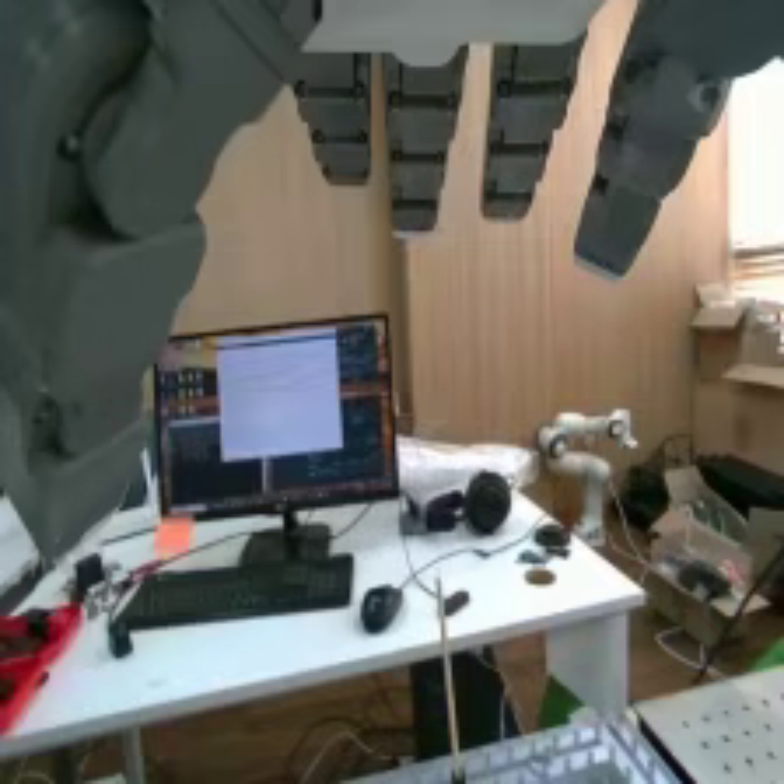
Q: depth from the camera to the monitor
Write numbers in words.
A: one thousand eighty-eight millimetres
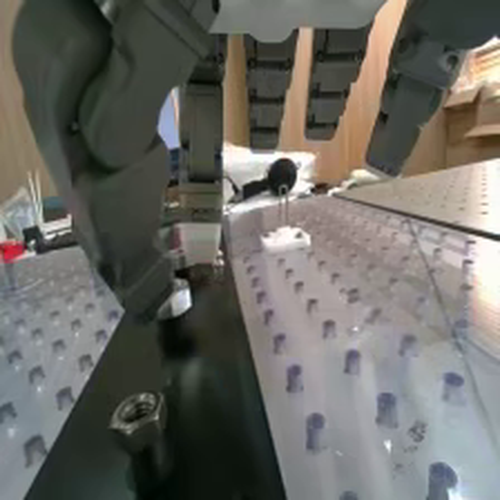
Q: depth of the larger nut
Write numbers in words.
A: seventy-seven millimetres
